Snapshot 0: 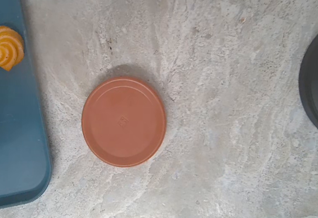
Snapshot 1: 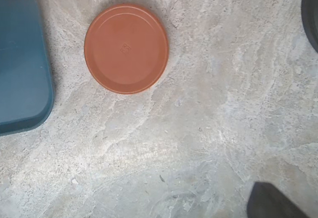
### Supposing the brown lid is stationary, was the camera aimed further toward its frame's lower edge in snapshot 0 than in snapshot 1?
No

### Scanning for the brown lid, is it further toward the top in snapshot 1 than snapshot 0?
Yes

